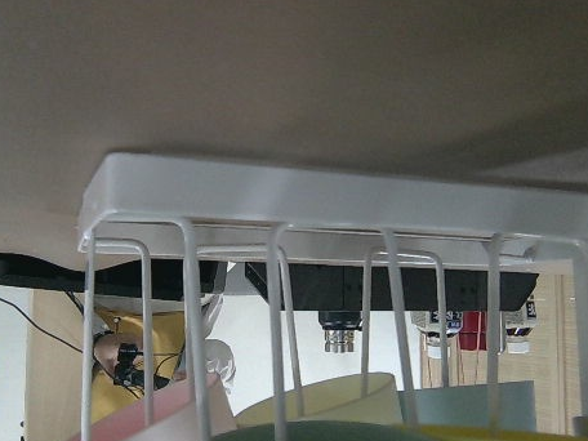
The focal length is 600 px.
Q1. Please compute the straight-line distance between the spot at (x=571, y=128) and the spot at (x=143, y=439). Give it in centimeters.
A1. 17.0 centimeters.

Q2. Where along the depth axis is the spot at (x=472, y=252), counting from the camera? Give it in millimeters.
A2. 351 millimeters.

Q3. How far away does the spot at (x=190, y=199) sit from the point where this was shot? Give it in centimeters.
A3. 14.6 centimeters.

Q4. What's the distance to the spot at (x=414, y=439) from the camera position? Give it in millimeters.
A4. 165 millimeters.

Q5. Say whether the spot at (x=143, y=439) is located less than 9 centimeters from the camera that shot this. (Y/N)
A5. N.

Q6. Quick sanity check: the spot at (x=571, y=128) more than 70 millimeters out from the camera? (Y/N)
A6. Y.

